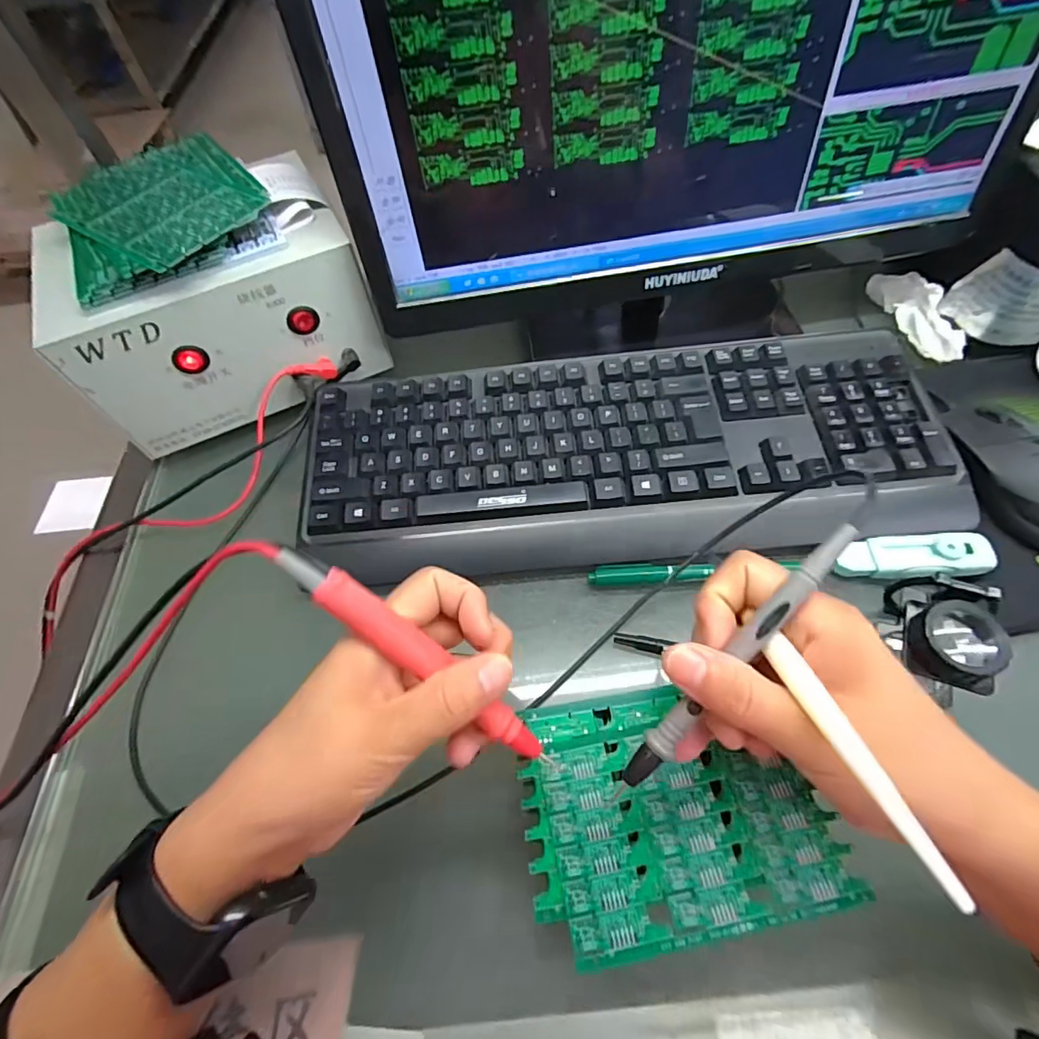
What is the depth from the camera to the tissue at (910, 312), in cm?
42.7
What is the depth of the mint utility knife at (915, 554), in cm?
32.4
